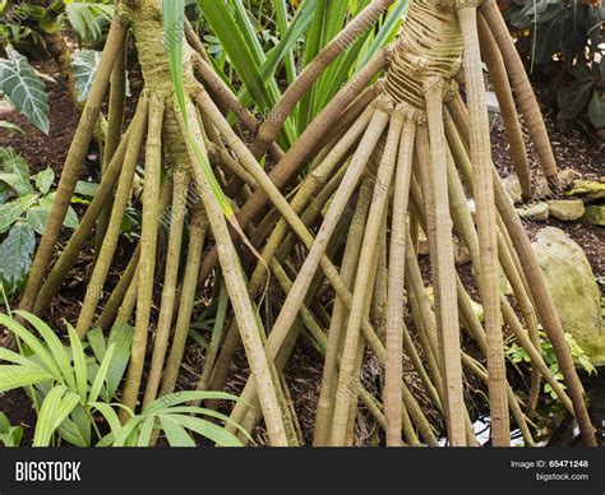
What's the depth to the stone @ [567, 209], in feet? Reply in plain English.
The depth is 13.6 feet.
The broad green leaf @ [78, 362] — depth, in feet? Reply in plain English.
Close to 7.9 feet.
In this picture, how far from the camera is the spot at pixel [312, 137], in feet? Reply in plain English.
It's about 8.7 feet away.
Along the viewing direction, how far away is the spot at pixel [395, 58], in feet? Reply in plain English.
About 8.2 feet.
what depth is the spot at pixel [144, 31] at
Measure in feet. Reply in plain English.
The spot at pixel [144, 31] sits about 8.4 feet away.
